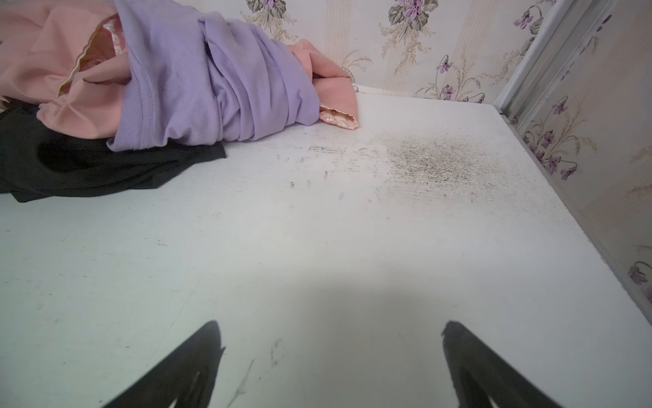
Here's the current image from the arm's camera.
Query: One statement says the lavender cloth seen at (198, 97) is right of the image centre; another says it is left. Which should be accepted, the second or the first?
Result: the second
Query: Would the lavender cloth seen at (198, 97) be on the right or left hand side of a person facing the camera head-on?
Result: right
